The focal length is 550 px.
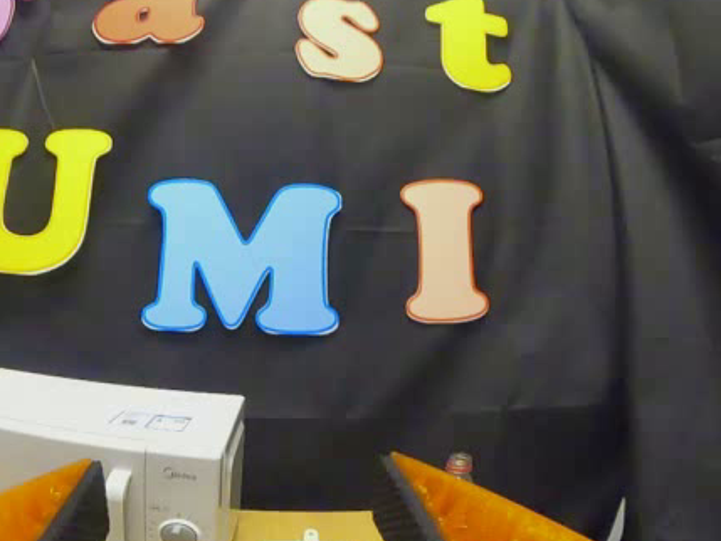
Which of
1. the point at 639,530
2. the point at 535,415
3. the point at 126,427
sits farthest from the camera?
the point at 535,415

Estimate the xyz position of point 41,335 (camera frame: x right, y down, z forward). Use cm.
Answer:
(-56.6, 14.2, 83.5)

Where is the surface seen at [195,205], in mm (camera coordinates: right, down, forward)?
(-292, -131, 917)

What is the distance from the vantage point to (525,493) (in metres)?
0.941

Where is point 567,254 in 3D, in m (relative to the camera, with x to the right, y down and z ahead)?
(0.405, -0.030, 0.992)

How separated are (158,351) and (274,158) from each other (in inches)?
17.78

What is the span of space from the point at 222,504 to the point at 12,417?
252 millimetres

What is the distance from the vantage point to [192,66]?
944mm

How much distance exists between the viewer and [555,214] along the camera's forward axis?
1.007m

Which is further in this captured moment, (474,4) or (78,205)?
(474,4)

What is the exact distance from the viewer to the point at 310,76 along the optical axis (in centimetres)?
99.3

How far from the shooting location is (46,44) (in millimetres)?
882

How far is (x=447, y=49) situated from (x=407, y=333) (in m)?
0.677

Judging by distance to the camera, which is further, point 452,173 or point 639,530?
point 452,173

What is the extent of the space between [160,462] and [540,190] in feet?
2.867

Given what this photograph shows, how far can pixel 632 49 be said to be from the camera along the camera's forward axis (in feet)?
2.987

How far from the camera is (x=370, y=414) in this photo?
37.02 inches

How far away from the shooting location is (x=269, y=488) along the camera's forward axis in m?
0.895

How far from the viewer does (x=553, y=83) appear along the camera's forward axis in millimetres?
1055

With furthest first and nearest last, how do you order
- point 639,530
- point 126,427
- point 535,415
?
point 535,415 → point 639,530 → point 126,427

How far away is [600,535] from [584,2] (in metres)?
1.304

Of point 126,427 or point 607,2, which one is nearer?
point 126,427

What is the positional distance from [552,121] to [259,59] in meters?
0.619
